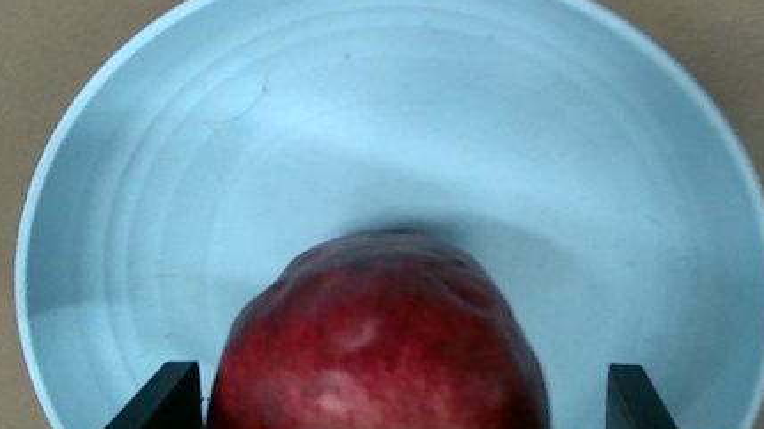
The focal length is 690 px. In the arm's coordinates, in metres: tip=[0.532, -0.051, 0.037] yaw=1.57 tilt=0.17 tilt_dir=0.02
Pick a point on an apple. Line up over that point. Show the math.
Apple: at (376, 424)
Spot straight below the gripper: (403, 403)
Offset right in the image ≈ -0.001 m
Offset up in the image ≈ 0.026 m, ignoring height (the point only appears below the landing spot because of the viewpoint)
Image right, in the arm's axes = (cos(yaw), sin(yaw)) = (cos(1.57), sin(1.57)) = (0.001, 1.000)
Image up, in the arm's axes = (-sin(yaw), cos(yaw)) = (-1.000, 0.001)
Move = offset right × image right + offset up × image up = -0.001 × (0.001, 1.000) + 0.026 × (-1.000, 0.001) = (-0.026, -0.001) m
New position = tip + move = (0.532, -0.051) + (-0.026, -0.001) = (0.506, -0.052) m
Distance to move = √((-0.026)² + (-0.001)²) = 0.026 m
Lined up before the move (within 0.02 m)? 0.026 ≥ 0.02, so no
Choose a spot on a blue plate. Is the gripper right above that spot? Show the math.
Blue plate: at (451, 96)
Spot straight below the gripper: (403, 403)
Offset right in the image ≈ 0.013 m
Offset up in the image ≈ 0.067 m
Image right, in the arm's axes = (cos(yaw), sin(yaw)) = (cos(1.57), sin(1.57)) = (0.001, 1.000)
Image up, in the arm's axes = (-sin(yaw), cos(yaw)) = (-1.000, 0.001)
Move = offset right × image right + offset up × image up = 0.013 × (0.001, 1.000) + 0.067 × (-1.000, 0.001) = (-0.067, 0.013) m
New position = tip + move = (0.532, -0.051) + (-0.067, 0.013) = (0.465, -0.038) m
Distance to move = √((-0.067)² + 0.013²) = 0.068 m
Lined up (within 0.02 m)? 0.068 ≥ 0.02, so no
